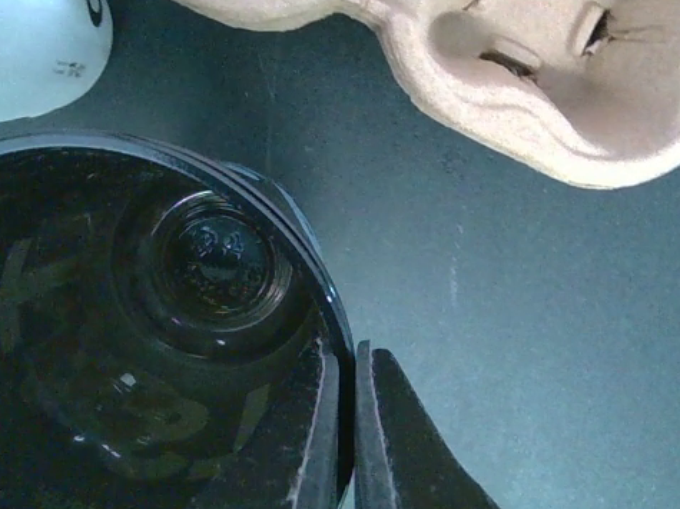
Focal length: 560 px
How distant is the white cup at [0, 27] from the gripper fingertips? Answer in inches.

4.1 inches in a straight line.

